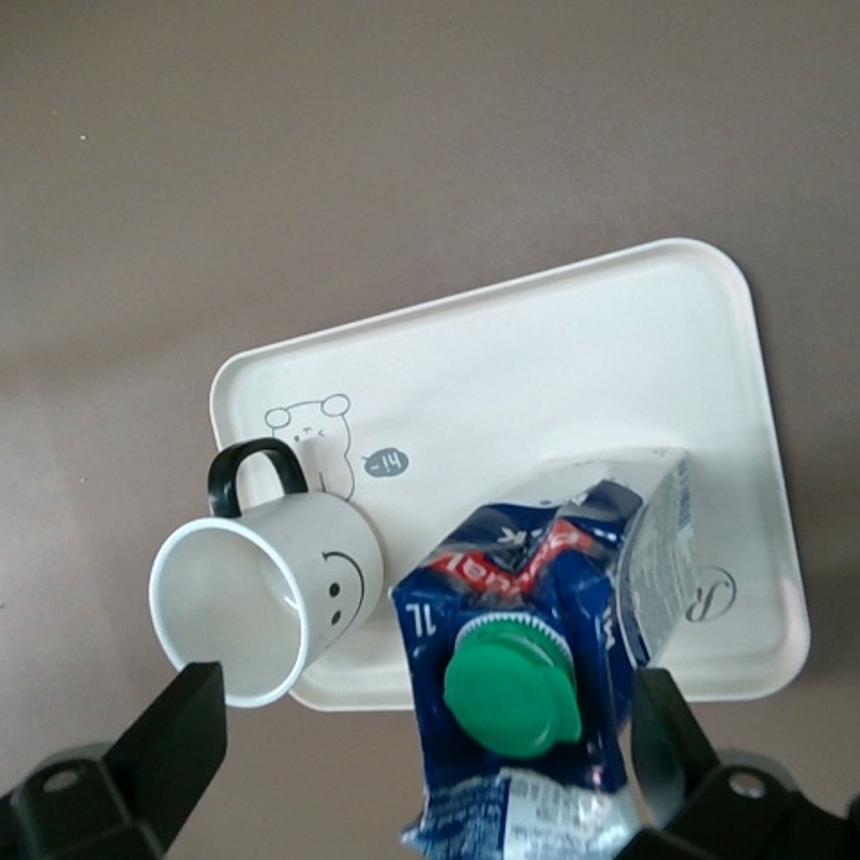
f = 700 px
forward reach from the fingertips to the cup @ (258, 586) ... 248mm
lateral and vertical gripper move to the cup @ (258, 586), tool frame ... left 121mm, then down 62mm
